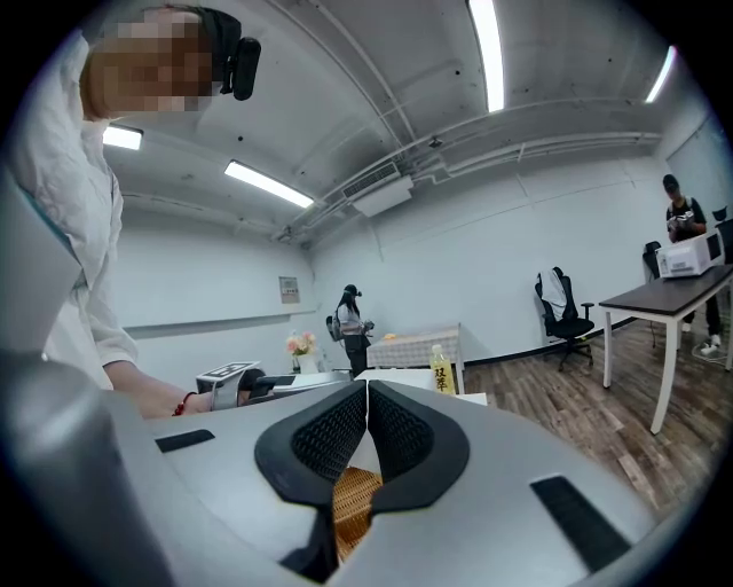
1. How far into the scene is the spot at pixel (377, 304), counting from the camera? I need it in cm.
The camera is 291.7 cm from the spot at pixel (377, 304).
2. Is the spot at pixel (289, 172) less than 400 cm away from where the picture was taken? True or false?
true
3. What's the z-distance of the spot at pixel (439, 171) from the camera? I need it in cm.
200.9 cm, roughly.
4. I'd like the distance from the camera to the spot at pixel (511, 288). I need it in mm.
It's roughly 1908 mm from the lens.
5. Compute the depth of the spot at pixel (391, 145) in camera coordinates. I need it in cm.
I'd estimate 189.7 cm.
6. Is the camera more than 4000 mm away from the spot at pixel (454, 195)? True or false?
false
